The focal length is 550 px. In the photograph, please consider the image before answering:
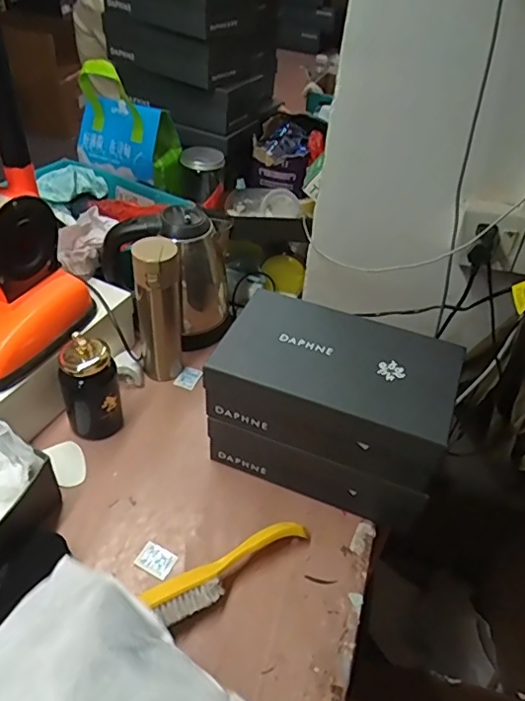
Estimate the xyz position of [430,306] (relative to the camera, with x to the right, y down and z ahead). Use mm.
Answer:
(261, -68, 853)

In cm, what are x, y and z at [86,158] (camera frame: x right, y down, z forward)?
(-36.6, -39.9, 114.3)

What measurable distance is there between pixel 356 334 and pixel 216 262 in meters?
0.311

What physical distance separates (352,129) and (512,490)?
24.28 inches

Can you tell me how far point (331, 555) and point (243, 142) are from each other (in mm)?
918

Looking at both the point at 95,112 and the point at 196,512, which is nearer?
the point at 196,512

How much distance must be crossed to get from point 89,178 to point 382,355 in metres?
0.754

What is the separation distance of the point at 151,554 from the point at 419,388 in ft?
1.292

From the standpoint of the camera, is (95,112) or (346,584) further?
(95,112)

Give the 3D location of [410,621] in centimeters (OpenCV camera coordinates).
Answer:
(30.1, 55.2, 112.1)

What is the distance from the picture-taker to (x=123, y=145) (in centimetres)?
109.0

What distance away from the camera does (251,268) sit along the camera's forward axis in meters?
1.096

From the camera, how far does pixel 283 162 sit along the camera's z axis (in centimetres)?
118.7

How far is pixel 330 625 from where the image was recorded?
0.646m

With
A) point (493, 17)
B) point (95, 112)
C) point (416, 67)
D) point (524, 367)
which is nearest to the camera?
point (493, 17)

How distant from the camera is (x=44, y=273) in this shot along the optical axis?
786mm

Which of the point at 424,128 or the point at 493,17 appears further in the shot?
the point at 424,128

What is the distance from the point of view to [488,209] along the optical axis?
0.777 m

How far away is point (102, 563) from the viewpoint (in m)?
0.682

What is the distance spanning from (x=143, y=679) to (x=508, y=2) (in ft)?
2.324

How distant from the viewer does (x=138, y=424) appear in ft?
2.797

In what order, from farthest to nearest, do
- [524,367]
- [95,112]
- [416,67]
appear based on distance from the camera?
[95,112], [524,367], [416,67]

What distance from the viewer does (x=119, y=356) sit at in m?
0.869
